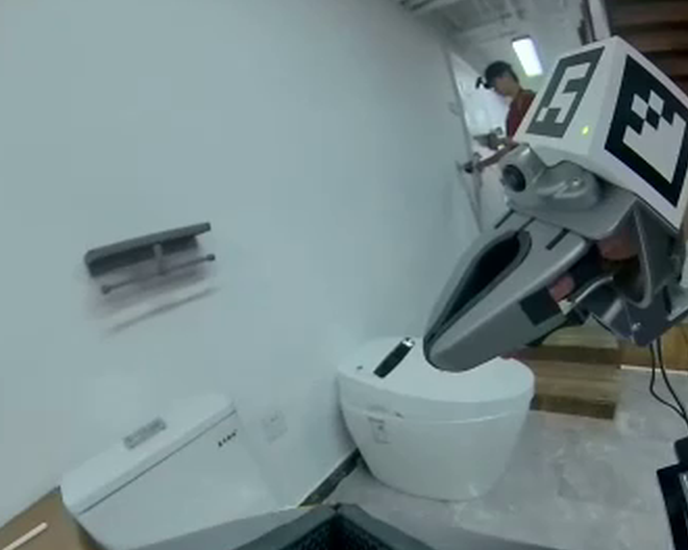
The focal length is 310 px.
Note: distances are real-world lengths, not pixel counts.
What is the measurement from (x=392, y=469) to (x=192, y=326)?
0.863 meters

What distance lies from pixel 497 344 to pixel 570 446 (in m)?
1.392

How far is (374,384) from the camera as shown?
97.5cm

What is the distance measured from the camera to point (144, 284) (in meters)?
0.706

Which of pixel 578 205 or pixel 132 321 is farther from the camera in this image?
pixel 132 321

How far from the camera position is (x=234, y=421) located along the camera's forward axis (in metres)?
0.568

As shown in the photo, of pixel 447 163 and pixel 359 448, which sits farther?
pixel 447 163

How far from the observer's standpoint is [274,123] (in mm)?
1092

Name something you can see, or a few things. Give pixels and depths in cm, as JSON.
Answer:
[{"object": "tank", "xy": [155, 463], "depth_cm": 43.3}]

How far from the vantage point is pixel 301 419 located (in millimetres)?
1028

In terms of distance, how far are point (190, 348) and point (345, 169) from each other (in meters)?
0.971

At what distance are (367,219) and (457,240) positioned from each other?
3.735 feet

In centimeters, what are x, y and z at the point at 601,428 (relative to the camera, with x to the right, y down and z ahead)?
(115.6, 61.6, 105.5)

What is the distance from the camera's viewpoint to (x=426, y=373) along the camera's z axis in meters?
0.988

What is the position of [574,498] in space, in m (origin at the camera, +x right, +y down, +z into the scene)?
(0.825, 0.735, 0.773)

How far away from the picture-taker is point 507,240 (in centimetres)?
18.4

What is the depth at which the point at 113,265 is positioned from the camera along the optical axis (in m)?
0.652

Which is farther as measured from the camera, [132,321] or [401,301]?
[401,301]
